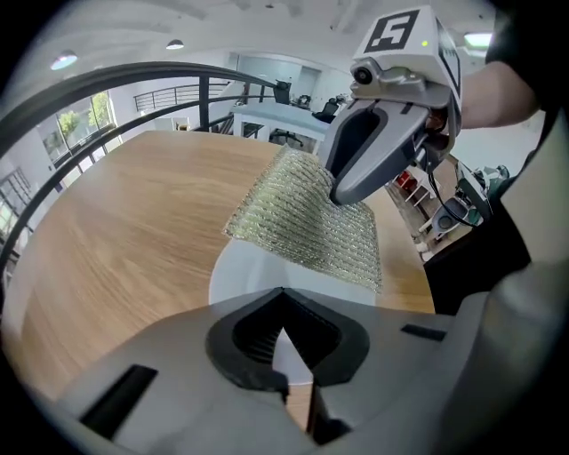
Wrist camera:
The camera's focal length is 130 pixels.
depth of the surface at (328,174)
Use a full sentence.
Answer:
Measured from the camera, the surface at (328,174) is 0.116 m away.
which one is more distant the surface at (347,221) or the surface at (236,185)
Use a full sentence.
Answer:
As for the surface at (347,221) and the surface at (236,185), the farther away is the surface at (236,185).
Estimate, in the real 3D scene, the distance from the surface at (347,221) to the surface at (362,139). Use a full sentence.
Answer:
The direct distance between the surface at (347,221) and the surface at (362,139) works out to 0.100 m.
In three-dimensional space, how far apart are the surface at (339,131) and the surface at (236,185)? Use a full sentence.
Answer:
Going straight from the surface at (339,131) to the surface at (236,185) covers 0.151 m.
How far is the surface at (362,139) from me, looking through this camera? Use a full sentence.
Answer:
The camera sees the surface at (362,139) at a depth of 0.124 m.
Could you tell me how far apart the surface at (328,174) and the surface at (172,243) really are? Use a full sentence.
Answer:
In the real scene, the surface at (328,174) and the surface at (172,243) are separated by 0.169 m, point to point.
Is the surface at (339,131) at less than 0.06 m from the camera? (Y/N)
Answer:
N
